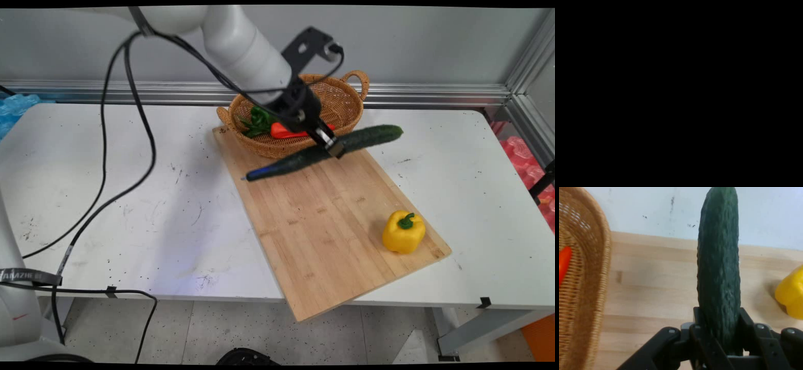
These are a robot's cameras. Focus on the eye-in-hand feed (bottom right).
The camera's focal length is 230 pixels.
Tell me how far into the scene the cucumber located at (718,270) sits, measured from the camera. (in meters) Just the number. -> 0.151
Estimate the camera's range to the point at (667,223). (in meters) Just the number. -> 0.409
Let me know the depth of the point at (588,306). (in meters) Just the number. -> 0.296
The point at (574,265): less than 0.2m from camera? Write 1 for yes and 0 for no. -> 0
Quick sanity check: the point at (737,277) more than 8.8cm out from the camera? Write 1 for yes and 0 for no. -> 1
